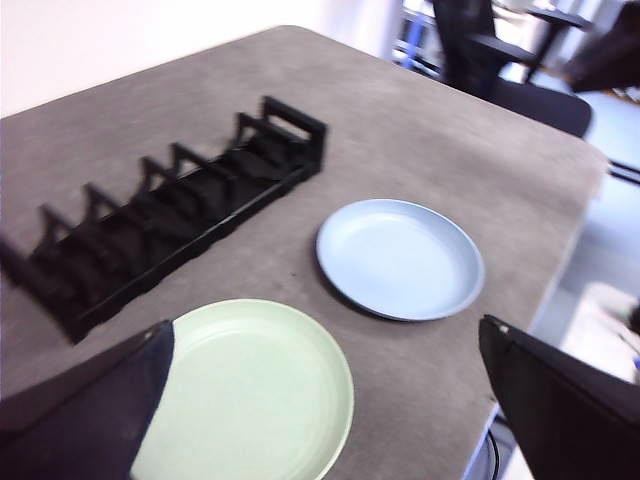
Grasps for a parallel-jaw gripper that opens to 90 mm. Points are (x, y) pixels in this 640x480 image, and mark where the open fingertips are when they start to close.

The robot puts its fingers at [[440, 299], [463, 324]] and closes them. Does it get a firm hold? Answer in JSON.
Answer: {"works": true}

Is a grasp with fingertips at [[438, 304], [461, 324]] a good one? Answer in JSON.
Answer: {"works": true}

